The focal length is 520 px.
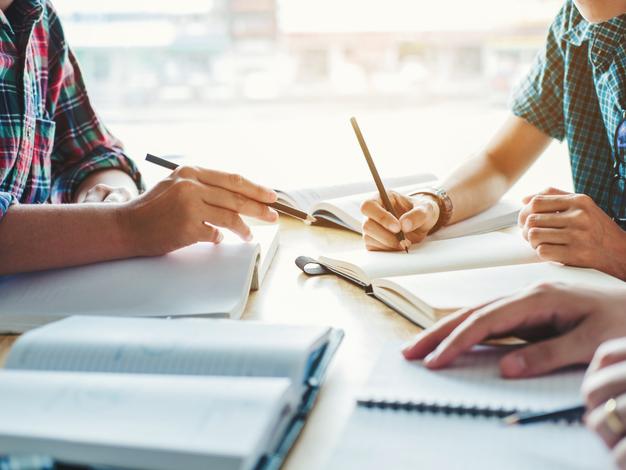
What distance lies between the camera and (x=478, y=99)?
3.27 m

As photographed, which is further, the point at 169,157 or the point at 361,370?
the point at 169,157

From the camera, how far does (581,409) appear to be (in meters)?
0.38

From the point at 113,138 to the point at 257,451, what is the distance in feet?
3.63

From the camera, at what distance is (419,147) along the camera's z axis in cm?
210

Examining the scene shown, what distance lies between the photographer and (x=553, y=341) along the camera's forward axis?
450 millimetres

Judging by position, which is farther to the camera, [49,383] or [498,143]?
[498,143]

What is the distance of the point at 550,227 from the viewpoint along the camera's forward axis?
76 centimetres

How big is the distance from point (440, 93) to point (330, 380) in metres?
3.06

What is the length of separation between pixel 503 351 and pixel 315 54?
2.93m

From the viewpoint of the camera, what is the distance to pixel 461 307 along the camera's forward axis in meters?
0.57

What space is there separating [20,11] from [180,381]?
3.04 feet

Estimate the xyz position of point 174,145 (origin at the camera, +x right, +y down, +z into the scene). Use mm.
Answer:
(-583, -374, 2205)

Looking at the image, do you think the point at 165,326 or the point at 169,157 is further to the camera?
the point at 169,157

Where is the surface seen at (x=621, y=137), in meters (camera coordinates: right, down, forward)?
(0.60, -0.19, 1.02)

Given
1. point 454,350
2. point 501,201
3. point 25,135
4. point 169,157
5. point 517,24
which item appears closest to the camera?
point 454,350

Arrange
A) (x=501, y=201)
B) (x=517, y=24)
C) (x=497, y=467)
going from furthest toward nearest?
1. (x=517, y=24)
2. (x=501, y=201)
3. (x=497, y=467)

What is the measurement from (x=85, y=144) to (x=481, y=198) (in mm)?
898

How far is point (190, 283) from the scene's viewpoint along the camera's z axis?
0.69 m

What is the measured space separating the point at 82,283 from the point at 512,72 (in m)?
3.08

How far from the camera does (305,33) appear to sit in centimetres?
306

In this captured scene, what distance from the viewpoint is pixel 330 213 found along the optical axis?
3.66 ft

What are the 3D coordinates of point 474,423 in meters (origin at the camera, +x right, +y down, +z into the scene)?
(0.12, 0.14, 0.39)
